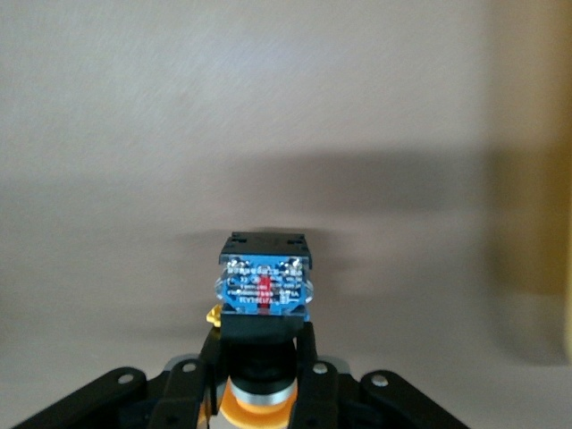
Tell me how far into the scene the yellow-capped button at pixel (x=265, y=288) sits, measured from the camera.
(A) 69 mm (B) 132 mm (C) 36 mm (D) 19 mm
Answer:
(B) 132 mm
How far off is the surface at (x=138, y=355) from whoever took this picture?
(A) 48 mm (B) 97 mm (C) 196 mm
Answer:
(C) 196 mm
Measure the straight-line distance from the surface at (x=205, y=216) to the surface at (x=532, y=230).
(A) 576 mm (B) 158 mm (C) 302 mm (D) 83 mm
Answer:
(B) 158 mm
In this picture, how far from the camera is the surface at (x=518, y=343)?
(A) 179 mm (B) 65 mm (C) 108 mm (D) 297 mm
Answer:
(A) 179 mm
